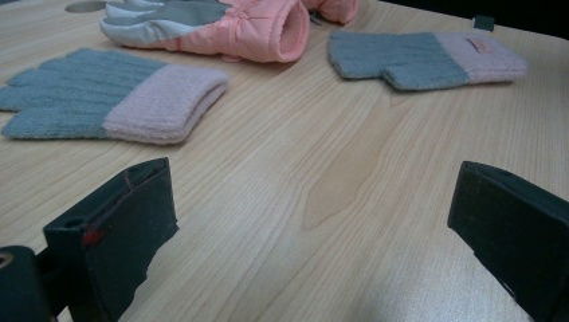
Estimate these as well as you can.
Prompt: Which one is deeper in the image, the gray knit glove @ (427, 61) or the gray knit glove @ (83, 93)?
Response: The gray knit glove @ (427, 61)

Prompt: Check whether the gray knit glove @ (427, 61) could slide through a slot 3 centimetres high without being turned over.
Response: Yes

